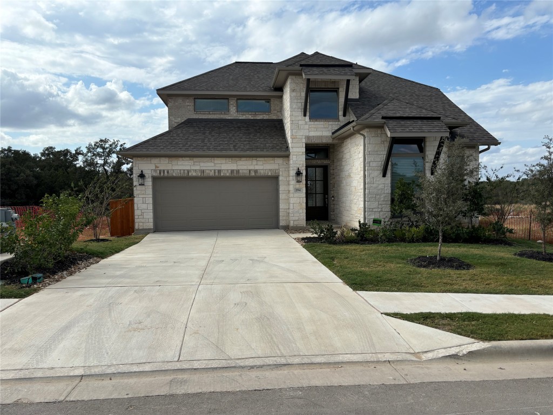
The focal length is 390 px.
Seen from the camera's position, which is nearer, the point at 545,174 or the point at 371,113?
the point at 545,174

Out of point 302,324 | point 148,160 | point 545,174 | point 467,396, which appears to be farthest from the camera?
point 148,160

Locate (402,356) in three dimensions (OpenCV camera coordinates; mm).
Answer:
(1433, 1698, 4426)

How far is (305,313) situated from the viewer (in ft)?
18.5

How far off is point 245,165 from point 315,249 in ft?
20.3

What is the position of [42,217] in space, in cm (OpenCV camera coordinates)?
(-493, 21, 818)

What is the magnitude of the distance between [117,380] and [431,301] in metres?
4.73

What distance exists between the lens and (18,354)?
4.39m

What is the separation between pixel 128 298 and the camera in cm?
633

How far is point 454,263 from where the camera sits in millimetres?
8750

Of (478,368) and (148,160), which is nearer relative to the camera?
(478,368)

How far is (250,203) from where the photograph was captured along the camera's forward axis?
52.5 feet

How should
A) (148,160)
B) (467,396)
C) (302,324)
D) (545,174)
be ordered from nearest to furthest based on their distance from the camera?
(467,396)
(302,324)
(545,174)
(148,160)

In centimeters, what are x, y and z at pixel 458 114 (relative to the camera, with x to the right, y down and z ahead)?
(760, -388, 1617)

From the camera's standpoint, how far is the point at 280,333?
16.3ft

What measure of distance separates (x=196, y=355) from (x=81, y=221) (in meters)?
6.63

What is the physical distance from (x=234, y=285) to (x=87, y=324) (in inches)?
102

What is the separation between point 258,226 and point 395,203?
5.74 metres

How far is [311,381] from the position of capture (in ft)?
12.8

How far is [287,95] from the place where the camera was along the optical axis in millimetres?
16156

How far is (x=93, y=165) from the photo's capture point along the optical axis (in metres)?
34.4

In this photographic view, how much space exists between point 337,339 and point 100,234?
14495 mm

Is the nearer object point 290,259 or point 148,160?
point 290,259
